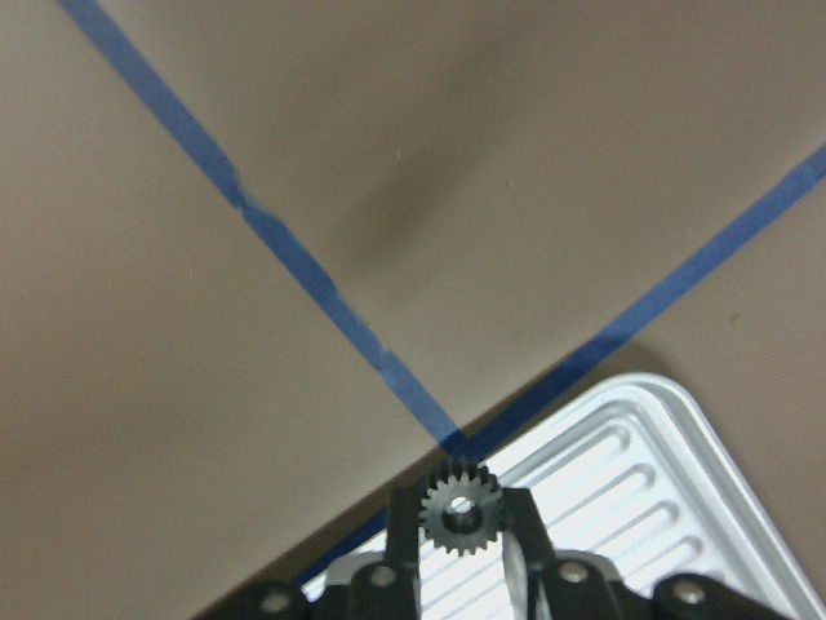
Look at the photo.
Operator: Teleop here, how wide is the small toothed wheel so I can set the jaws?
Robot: 19 millimeters
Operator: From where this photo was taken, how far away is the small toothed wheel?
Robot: 150 millimeters
